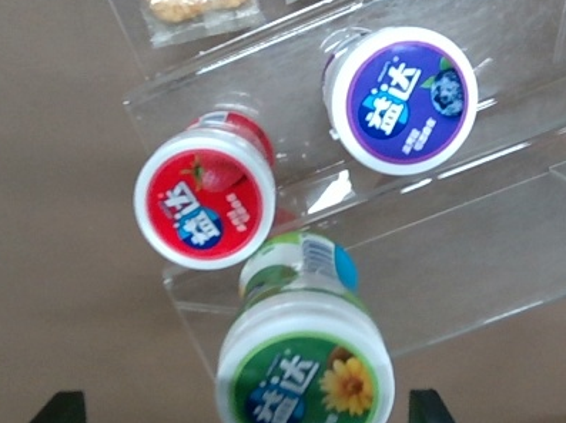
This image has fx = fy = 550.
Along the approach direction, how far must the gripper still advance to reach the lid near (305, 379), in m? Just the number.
0.009

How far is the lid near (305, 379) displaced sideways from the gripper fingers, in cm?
right: 1.5

